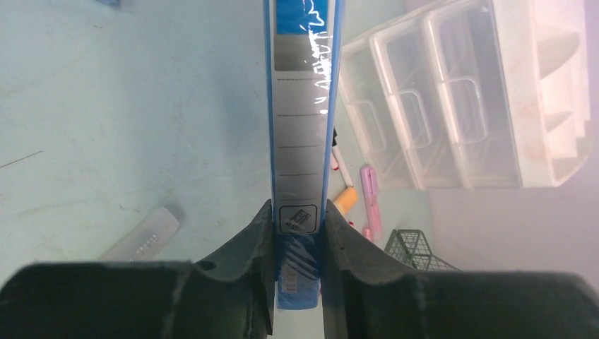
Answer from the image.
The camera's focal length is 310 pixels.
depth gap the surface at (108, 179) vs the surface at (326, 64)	13.2 cm.
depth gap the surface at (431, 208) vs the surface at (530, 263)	10.7 cm.
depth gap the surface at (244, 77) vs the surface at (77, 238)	11.1 cm.
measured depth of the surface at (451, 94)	35.6 cm.
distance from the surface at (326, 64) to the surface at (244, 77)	24.6 cm.
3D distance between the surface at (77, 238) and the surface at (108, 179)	4.3 cm.
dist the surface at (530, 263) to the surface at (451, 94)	41.6 cm.
